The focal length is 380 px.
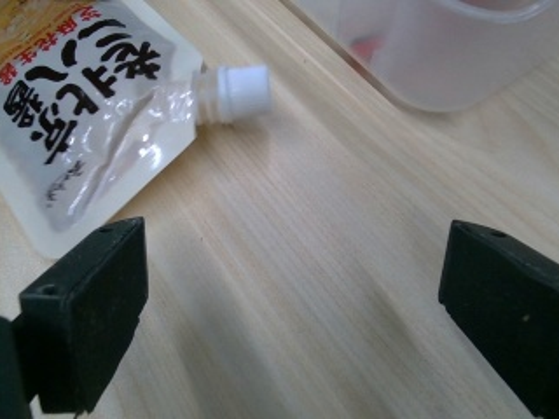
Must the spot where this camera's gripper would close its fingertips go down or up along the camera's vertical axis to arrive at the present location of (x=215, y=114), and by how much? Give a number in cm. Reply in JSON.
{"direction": "up", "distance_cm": 4.1}

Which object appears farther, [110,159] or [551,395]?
[110,159]

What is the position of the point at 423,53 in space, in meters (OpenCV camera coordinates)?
(0.047, -0.051, 0.127)

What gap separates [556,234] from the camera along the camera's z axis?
13.7 cm

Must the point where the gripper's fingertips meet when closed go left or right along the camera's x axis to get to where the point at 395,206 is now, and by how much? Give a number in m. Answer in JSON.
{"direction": "right", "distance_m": 0.039}

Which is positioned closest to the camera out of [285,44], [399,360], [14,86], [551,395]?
[551,395]

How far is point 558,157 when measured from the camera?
0.15 metres

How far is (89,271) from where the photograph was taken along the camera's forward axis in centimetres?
6.5

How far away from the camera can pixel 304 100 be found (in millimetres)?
158

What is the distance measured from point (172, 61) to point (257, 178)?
58 millimetres

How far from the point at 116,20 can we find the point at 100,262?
12.2 centimetres

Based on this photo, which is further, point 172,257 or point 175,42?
point 175,42

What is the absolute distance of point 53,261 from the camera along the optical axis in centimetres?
12.1

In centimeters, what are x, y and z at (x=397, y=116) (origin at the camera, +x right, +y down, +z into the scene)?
(4.8, -3.8, 15.7)

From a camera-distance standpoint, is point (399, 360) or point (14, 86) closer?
point (399, 360)

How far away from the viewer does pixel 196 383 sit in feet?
0.35

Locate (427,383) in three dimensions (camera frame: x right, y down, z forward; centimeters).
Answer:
(4.2, 5.0, 11.2)

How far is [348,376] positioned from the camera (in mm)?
111

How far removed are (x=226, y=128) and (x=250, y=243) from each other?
0.163 ft

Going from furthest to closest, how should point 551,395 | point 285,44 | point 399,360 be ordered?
point 285,44 → point 399,360 → point 551,395

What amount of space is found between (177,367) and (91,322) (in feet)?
0.17

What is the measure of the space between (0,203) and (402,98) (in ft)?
0.51

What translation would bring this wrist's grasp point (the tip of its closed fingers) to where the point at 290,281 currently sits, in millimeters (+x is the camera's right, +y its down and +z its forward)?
(2, 17, 10)

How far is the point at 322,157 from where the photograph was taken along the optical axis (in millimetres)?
145

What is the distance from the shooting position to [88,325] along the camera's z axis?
63 mm

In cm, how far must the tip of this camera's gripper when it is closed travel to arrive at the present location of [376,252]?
3.5

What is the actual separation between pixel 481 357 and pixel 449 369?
0.035ft
